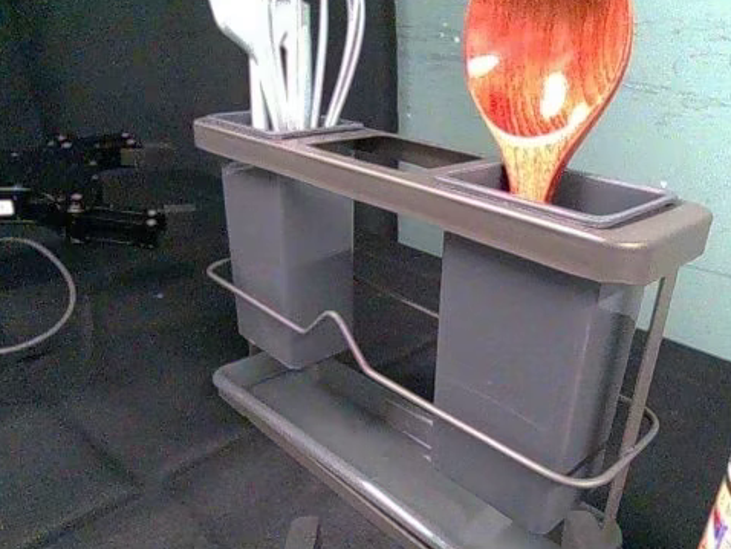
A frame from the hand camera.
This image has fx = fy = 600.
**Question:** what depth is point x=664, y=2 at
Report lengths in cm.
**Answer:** 64.8 centimetres

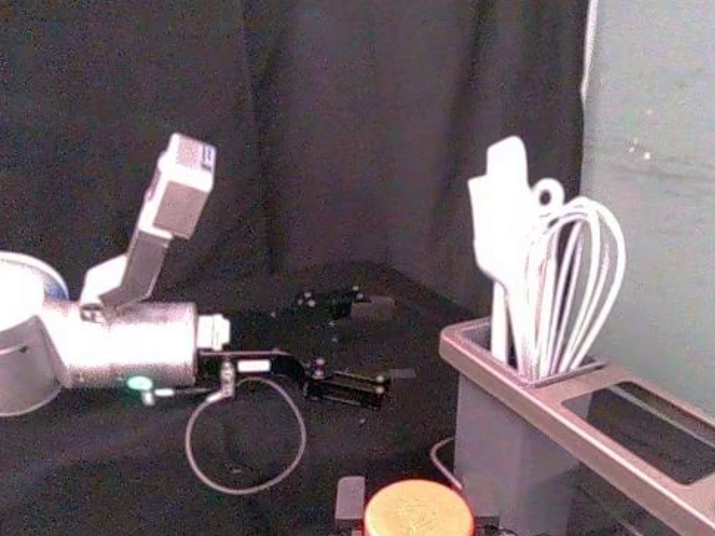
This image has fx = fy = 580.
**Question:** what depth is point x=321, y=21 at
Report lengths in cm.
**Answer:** 77.5 centimetres

